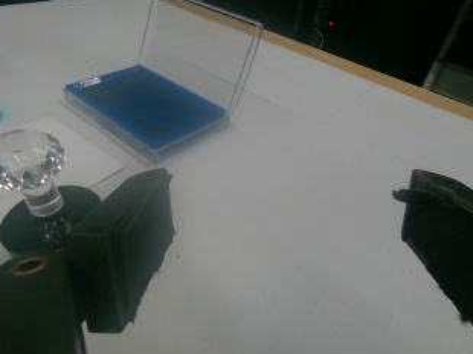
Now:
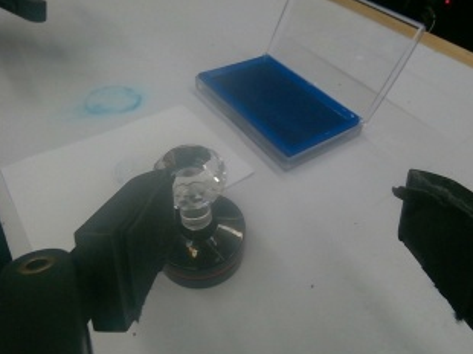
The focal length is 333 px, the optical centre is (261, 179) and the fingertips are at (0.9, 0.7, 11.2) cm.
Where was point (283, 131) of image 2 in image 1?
[150, 128]
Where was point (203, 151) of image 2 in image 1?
[35, 136]
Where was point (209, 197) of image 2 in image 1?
[52, 181]
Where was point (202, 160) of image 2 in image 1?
[32, 143]
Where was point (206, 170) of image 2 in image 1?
[39, 149]
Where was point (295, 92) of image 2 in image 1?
[164, 94]
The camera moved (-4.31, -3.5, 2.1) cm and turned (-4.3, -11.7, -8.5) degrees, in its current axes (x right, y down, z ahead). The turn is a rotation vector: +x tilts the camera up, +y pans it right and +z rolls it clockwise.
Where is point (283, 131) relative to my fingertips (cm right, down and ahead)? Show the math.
Match in image 1: (150, 128)
Lens distortion: small
With the camera's turn undone = (150, 128) rotated by (4.3, 11.7, 8.5) degrees = (231, 94)
Shift in x = 231 - 283 = -52 px
Pixels from centre = 231 - 261 = -30 px
Depth = (focal length × move right - pixels from centre × move ahead) / shift = (333 × (-4.31) - (-30) × 2.1) / (-52) = (-1435.23 - (-63)) / (-52) = -1372.23 / (-52) = 26.4 cm
Right of the camera = (x - centre x) × depth / focal length = (283 - 261) × 26.4 / 333 = 1.7 cm
Down from the camera = (y - centre y) × depth / focal length = (131 - 179) × 26.4 / 333 = -3.8 cm
Offset = (right, down, depth) - fingertips = (1.7, -3.8, 26.4) - (0.9, 0.7, 11.2) = (0.8, -4.5, 15.2) cm
Between the fingers? no
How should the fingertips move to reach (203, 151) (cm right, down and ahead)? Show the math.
Match in image 1: (35, 136)
Lens distortion: small
With the camera's turn undone = (35, 136) rotated by (4.3, 11.7, 8.5) degrees = (130, 91)
Shift in x = 130 - 203 = -73 px
Pixels from centre = 130 - 261 = -131 px
Depth = (focal length × move right - pixels from centre × move ahead) / shift = (333 × (-4.31) - (-131) × 2.1) / (-73) = (-1435.23 - (-275.1)) / (-73) = -1160.13 / (-73) = 15.9 cm
Right of the camera = (x - centre x) × depth / focal length = (203 - 261) × 15.9 / 333 = -2.8 cm
Down from the camera = (y - centre y) × depth / focal length = (151 - 179) × 15.9 / 333 = -1.3 cm
Offset = (right, down, depth) - fingertips = (-2.8, -1.3, 15.9) - (0.9, 0.7, 11.2) = (-3.7, -2.0, 4.7) cm
Between the fingers? no
